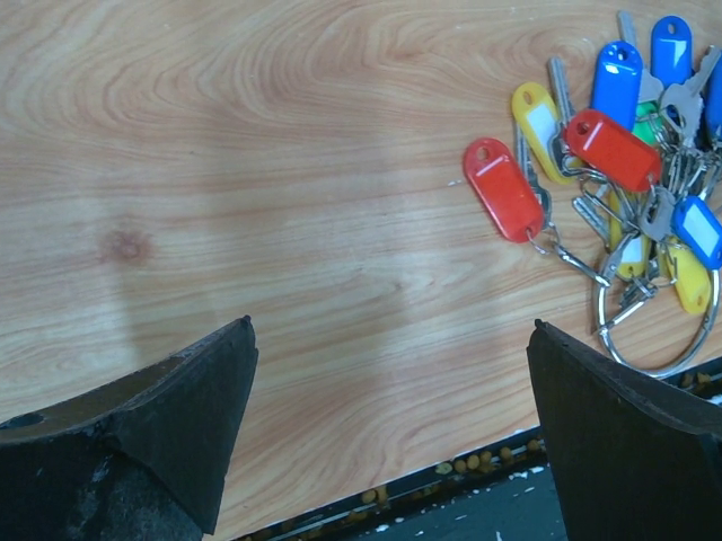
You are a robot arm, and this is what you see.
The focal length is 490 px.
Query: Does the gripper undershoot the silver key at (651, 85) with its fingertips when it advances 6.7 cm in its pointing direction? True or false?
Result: true
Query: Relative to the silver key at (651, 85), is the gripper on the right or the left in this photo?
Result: left
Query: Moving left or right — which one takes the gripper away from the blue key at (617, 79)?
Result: left
